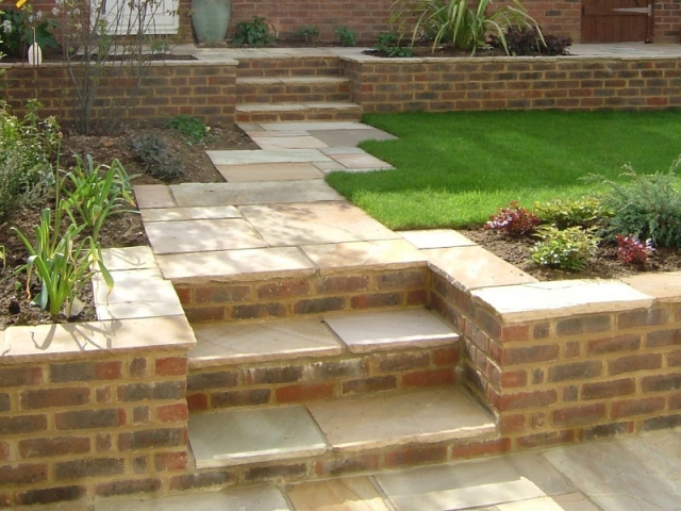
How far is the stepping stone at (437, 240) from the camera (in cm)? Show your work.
Edge pixels: (397, 232), (476, 244)
Physical size ≈ 36.4 cm
Apparent size = √((476 − 397)² + (244 − 232)²) = 80 px
Focal length ≈ 1040 px
Distance = focal length × physical size ÷ apparent size = 1040 × 36.4 ÷ 80 = 473.2 cm
